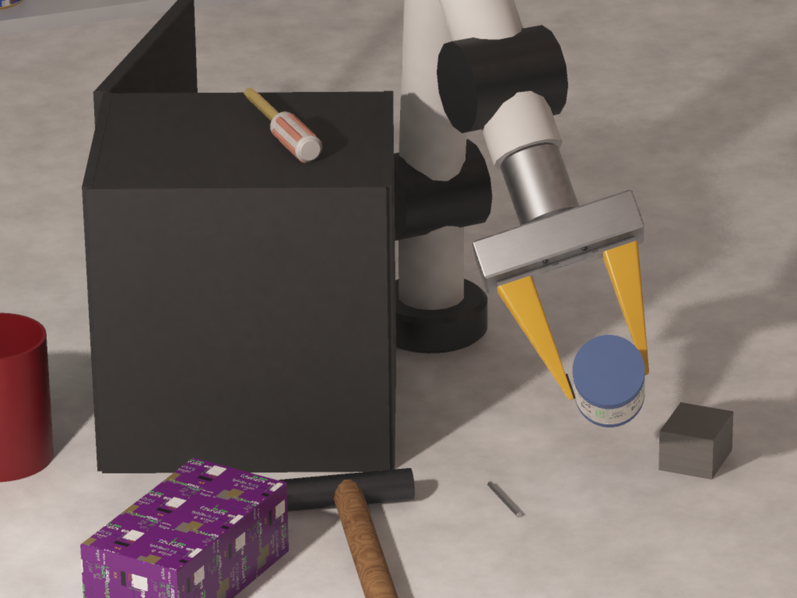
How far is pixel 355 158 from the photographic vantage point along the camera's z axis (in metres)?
2.791

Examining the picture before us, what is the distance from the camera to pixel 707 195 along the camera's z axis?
3.364 meters

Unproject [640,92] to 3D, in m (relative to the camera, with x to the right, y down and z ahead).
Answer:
(0.259, -0.220, 3.612)

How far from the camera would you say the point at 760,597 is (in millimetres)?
2656

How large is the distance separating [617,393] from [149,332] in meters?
0.393

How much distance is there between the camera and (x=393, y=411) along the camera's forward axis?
111.36 inches

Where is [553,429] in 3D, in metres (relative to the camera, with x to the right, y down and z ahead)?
(0.134, 0.112, 2.915)

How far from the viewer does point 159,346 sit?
2800 millimetres

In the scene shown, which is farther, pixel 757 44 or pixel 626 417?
pixel 757 44

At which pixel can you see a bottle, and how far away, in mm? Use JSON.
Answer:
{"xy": [609, 381], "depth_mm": 2715}

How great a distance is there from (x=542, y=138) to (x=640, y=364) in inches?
8.62

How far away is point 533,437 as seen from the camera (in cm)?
290.2

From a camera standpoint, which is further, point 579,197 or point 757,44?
point 757,44

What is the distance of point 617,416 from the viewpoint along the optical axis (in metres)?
2.752

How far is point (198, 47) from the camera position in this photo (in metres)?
3.743

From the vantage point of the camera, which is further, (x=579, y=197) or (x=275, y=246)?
(x=579, y=197)

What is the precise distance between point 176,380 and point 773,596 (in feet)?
1.739

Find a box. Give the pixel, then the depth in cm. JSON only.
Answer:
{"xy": [190, 536], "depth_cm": 262.2}
